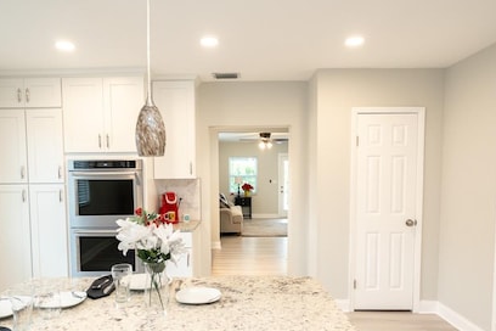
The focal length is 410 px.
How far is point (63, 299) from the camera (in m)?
1.774
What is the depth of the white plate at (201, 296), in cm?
181.2
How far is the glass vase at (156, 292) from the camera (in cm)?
175.8
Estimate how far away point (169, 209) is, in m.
4.574
